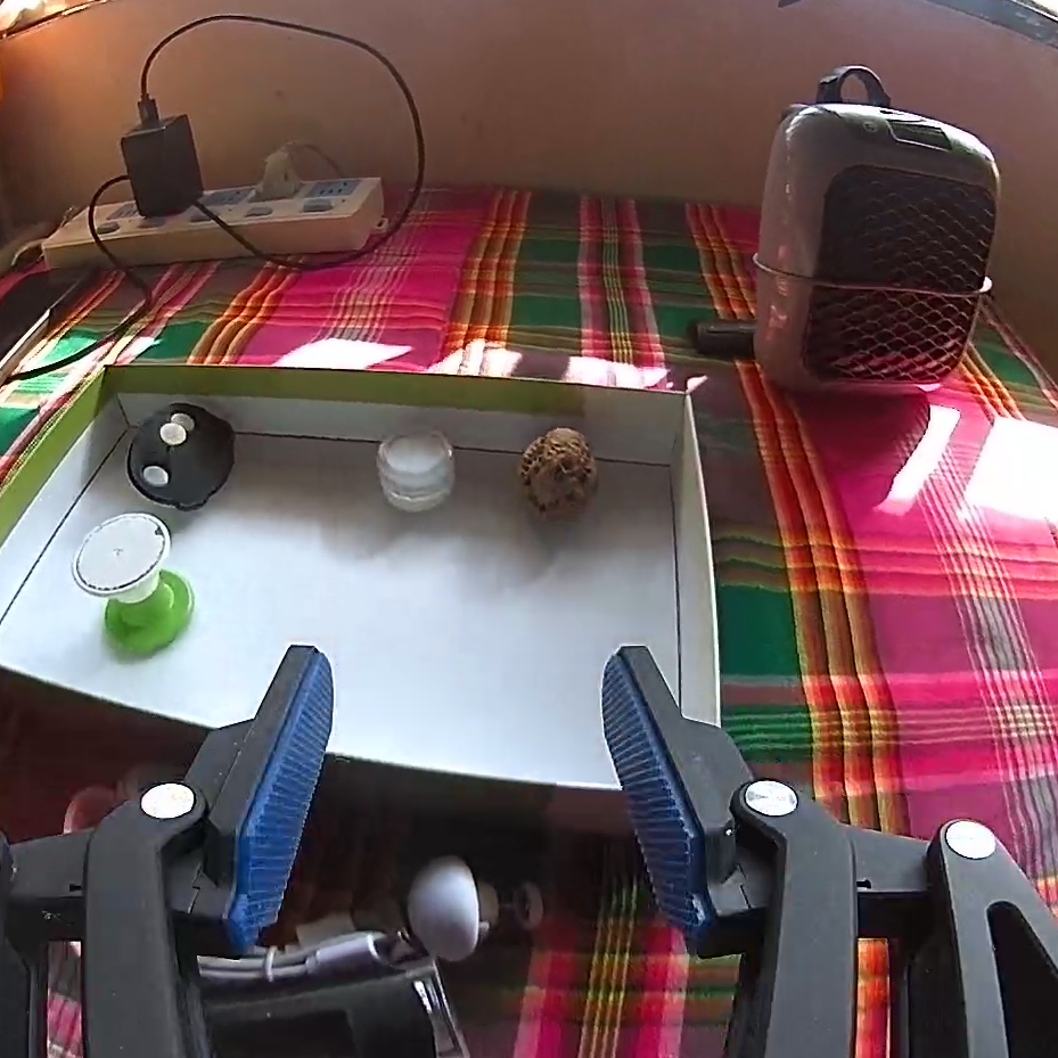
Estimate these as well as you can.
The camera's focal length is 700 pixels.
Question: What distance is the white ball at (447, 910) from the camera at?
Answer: 13.3 cm

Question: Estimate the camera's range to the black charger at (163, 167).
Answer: 41.4 cm

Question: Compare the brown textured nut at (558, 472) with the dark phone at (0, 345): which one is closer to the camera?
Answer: the brown textured nut

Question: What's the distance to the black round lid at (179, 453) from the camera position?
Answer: 25.1 cm

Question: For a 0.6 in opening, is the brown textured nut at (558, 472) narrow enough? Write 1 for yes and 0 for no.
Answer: 0

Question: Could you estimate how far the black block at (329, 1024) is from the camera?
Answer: 11.4 cm

